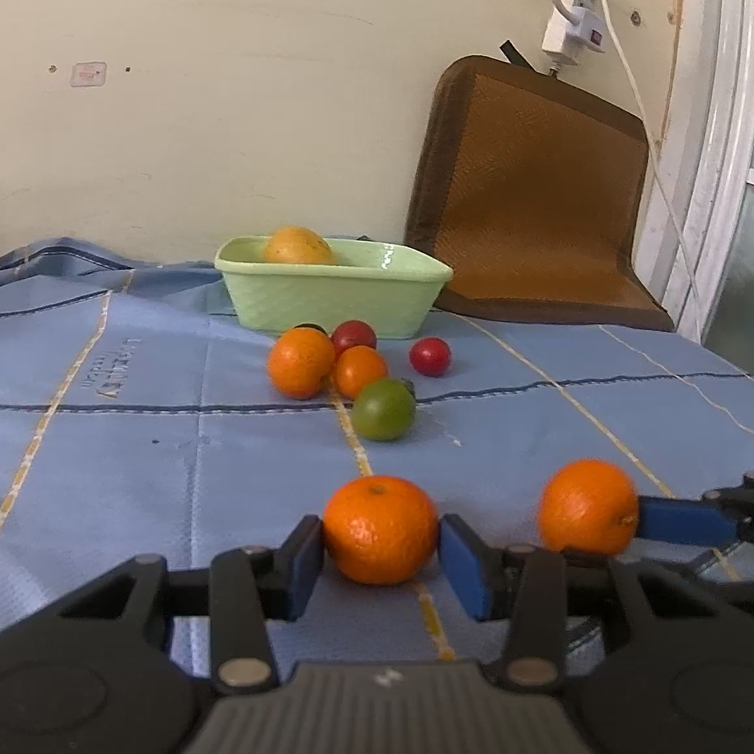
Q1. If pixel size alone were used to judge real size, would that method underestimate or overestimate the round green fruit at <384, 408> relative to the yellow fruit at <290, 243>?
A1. overestimate

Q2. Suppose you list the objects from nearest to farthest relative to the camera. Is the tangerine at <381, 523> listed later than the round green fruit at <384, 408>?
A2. no

